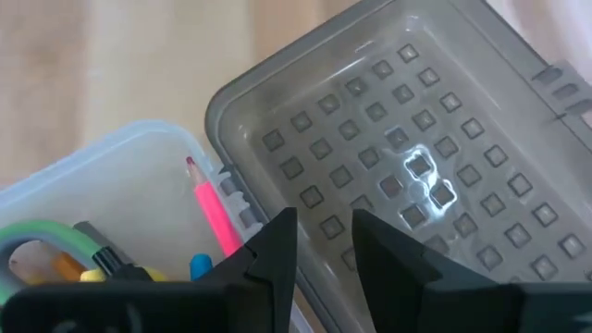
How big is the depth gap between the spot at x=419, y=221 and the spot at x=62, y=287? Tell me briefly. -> The spot at x=419, y=221 is 11.3 centimetres farther back.
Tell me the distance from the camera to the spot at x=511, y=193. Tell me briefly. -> Around 15.3 centimetres.
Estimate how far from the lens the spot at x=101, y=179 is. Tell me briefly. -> Roughly 13.9 centimetres.
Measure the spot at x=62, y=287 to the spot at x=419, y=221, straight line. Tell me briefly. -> They're about 14.4 centimetres apart.
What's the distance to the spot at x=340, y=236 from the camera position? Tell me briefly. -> Depth: 14.6 centimetres.
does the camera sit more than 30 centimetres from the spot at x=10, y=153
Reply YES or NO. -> NO
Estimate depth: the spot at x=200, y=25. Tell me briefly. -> Roughly 16.8 centimetres.
